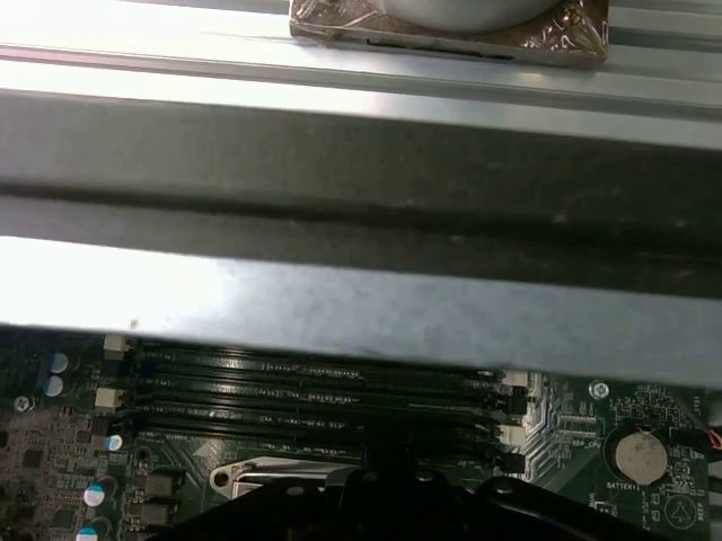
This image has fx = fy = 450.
Tell me: the point at [351, 409] or the point at [202, 18], which is nearer the camera?

The point at [351, 409]

The point at [59, 453] or the point at [618, 40]: which one is nearer the camera?

The point at [59, 453]

How far back from the lens is the point at [195, 415] in cm?

17.5 centimetres

Which is further off, the point at [26, 70] or the point at [159, 347]?

The point at [26, 70]

Distance between the point at [351, 409] and the point at [159, 347] please
I need it in cm.

8.0 centimetres

Between the point at [195, 415] and the point at [59, 453], what's the distance in cm?

5.5 centimetres

